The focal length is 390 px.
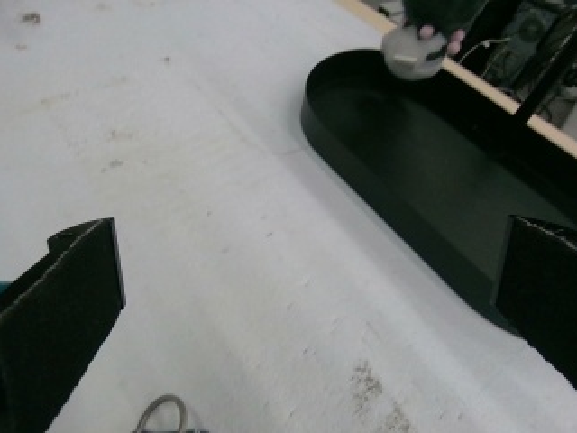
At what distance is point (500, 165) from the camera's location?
342mm

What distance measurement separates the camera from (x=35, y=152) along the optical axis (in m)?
0.279

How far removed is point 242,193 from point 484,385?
0.190m

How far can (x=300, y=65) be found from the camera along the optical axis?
0.396 metres

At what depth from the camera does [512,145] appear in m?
0.346

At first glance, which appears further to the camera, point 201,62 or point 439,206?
point 201,62

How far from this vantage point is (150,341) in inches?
8.28

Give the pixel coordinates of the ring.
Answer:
[163,412]

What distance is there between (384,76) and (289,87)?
0.096 m

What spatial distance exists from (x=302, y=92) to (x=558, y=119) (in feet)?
5.232

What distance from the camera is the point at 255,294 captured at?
23.7 cm

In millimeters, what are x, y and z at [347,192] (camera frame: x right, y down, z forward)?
(44, -18, 300)

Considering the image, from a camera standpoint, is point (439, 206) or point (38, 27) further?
point (38, 27)

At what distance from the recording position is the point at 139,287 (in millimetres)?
228

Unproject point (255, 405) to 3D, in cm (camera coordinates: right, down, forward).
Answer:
(-1.7, 9.7, 20.0)

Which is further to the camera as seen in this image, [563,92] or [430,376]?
[563,92]

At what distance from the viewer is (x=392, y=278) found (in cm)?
25.9

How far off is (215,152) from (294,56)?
0.163 m
